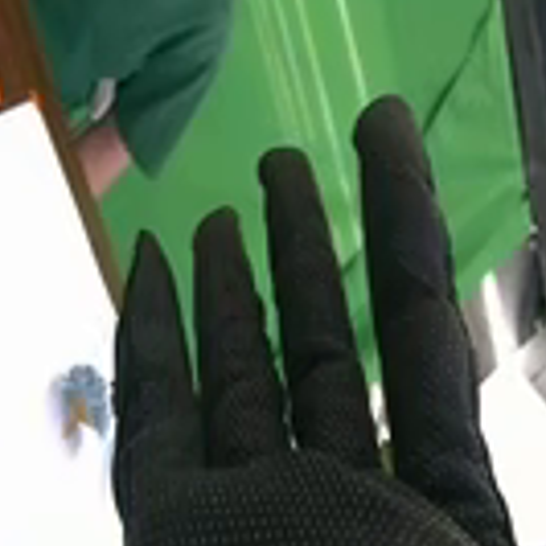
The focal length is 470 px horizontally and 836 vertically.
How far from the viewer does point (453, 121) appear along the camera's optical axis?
113.1 cm

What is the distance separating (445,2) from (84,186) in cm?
95.2

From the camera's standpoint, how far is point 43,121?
38.4 centimetres

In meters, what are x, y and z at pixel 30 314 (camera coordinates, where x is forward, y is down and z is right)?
(0.297, 0.014, -0.151)

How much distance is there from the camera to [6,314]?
27.5cm

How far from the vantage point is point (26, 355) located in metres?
0.281

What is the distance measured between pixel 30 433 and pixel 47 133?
174mm

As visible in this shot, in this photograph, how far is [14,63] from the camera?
0.367m

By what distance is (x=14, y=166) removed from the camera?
32.6cm

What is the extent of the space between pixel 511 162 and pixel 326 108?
486 mm

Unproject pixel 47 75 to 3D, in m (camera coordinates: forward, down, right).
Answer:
(0.419, -0.099, -0.201)

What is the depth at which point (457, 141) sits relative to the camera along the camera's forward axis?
1137 millimetres

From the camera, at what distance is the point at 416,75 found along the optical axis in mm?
1115

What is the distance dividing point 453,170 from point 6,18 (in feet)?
3.358

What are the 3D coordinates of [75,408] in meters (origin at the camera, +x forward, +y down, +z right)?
(0.286, 0.046, -0.118)

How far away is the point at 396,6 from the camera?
1.098m

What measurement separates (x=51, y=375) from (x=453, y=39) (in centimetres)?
105.9
